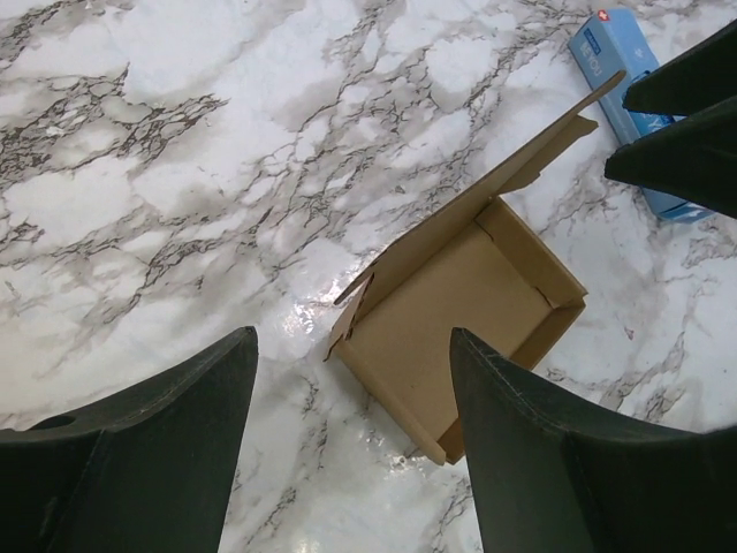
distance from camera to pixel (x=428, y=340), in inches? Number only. 10.3
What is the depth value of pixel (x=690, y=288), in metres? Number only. 0.330
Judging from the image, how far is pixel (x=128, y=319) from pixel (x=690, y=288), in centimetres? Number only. 37.2
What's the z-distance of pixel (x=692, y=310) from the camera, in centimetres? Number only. 32.4
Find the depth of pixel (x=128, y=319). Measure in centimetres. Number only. 22.3
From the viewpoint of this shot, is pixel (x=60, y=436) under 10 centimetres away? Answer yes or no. Yes
